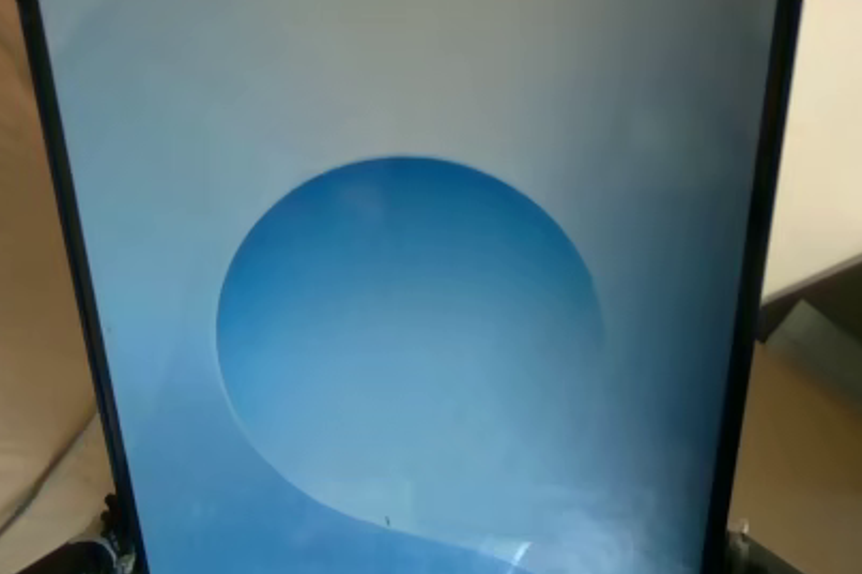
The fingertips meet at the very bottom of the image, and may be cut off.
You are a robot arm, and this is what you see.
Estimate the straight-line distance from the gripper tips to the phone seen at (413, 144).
Approximately 6 cm
